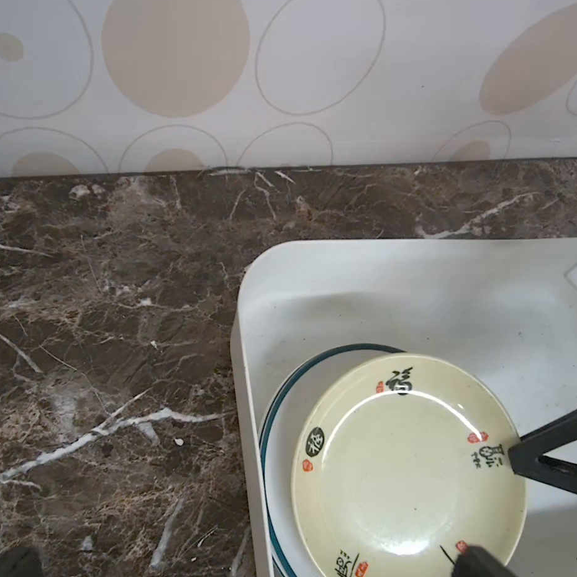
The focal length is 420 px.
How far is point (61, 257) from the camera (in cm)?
33.1
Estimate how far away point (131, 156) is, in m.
0.37
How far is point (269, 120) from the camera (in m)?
0.38
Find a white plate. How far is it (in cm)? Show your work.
Pixel: (407, 484)
Edge pixels: (317, 564), (499, 402)
Size in pixels = √((499 - 317)² + (564 - 402)²) = 244 px
Real size ≈ 15.2 cm
Depth = focal length · real size / size in pixels = 420 · 15.2 / 244 = 26.2 cm
